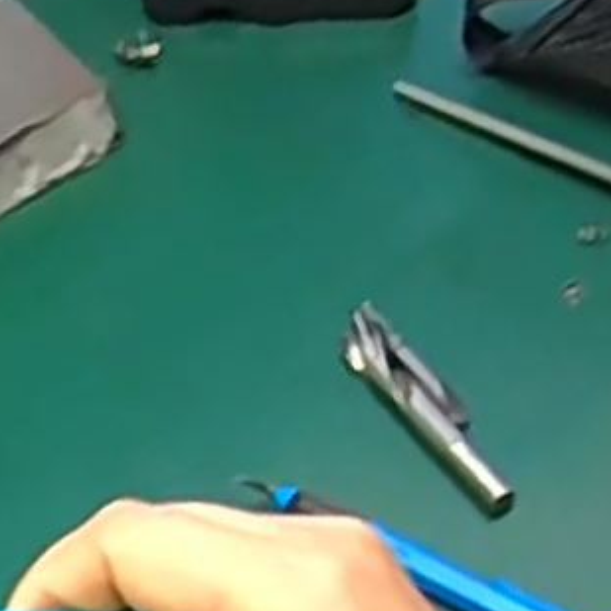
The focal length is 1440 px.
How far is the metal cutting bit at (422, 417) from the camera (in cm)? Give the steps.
Opposite edges: (348, 323), (513, 504)
Actual span ~ 7.2 cm
Span in the image = sqrt((513 - 348)**2 + (504 - 323)**2) = 245 px
Distance from the camera = focal length * actual span / span in the image = 1440 * 7.2 / 245 = 42.3 cm
